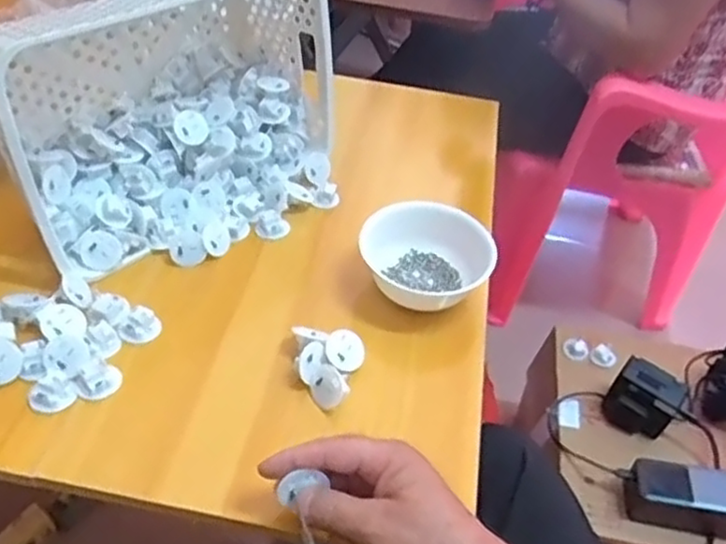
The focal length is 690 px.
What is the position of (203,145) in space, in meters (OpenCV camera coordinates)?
(-0.150, -0.119, 0.644)

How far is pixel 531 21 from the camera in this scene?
1060 millimetres

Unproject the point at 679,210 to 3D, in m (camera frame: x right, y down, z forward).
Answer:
(0.507, -0.098, 1.106)

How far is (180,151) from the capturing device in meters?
0.64

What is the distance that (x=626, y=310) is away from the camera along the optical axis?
146.1cm

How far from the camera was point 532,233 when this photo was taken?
44.99 inches

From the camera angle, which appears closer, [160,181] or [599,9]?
[160,181]

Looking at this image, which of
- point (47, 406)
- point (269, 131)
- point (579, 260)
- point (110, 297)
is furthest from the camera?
point (579, 260)

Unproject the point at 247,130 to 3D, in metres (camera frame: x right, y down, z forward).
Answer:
(-0.113, -0.138, 0.670)

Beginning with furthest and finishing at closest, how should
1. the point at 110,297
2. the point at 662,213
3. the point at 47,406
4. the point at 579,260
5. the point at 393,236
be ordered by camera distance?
the point at 579,260
the point at 662,213
the point at 393,236
the point at 110,297
the point at 47,406

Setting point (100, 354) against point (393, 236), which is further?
point (393, 236)

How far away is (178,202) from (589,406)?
56.3 cm

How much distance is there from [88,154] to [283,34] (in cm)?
22.6

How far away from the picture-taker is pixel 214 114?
661 millimetres

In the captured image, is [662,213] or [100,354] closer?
[100,354]

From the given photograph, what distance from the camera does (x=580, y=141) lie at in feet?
3.28

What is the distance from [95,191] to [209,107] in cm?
13.6

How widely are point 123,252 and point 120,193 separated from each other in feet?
0.19

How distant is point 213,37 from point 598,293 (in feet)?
3.39

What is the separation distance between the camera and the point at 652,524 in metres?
0.76

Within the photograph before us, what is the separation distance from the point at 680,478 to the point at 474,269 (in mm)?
359

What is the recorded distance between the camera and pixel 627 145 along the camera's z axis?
3.344ft

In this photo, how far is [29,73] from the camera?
0.59 m
